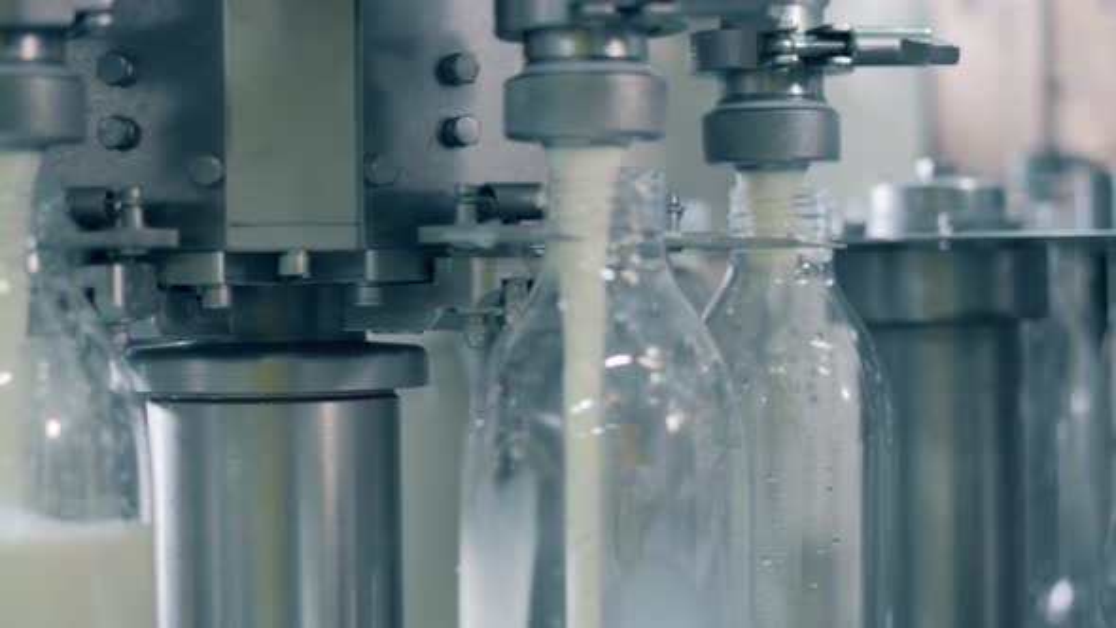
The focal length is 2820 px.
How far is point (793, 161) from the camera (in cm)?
104.1
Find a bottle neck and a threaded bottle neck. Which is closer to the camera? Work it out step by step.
Bottle neck: pixel (602, 212), depth: about 94.0 cm
Threaded bottle neck: pixel (778, 207), depth: about 105.1 cm
Comparison: 94.0 < 105.1
Closer: bottle neck
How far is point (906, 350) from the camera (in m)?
1.21
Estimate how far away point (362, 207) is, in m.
0.98
